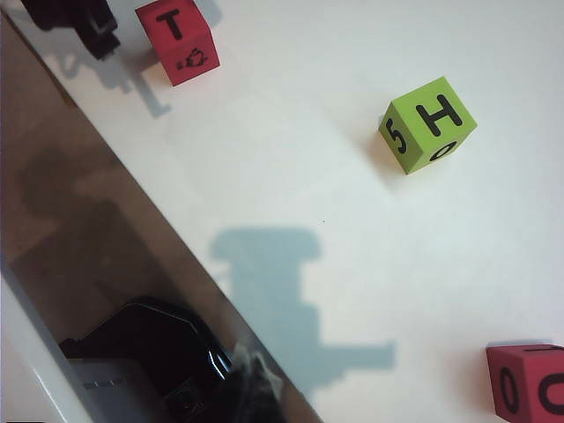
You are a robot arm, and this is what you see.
> Would the claim 'the green block located at (427, 122) sits to the left of the red block located at (177, 30) from the camera's view' be a mistake?
Yes.
> Which sideways direction, left or right, would bring the gripper nearer to the red block located at (177, 30) as the camera sees it?
Left.
